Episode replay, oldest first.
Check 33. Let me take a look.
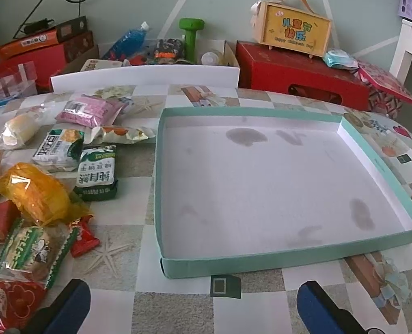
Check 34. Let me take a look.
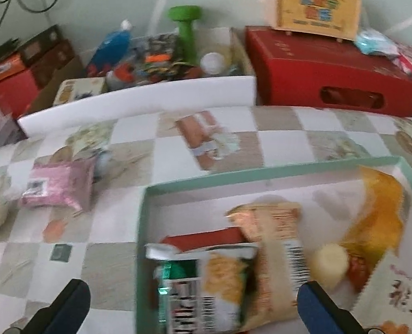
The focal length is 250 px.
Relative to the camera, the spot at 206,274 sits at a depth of 5.3 in.
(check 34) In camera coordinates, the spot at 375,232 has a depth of 6.2 in.
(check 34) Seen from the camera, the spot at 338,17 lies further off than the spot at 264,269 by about 11.0 in.
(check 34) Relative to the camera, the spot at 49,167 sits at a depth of 9.7 in.
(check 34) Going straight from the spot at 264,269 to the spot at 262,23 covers 23.5 in.
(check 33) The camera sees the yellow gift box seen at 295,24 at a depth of 23.3 in.
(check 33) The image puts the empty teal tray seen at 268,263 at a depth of 7.2 in.
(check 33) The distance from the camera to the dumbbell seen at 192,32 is 26.0 in.
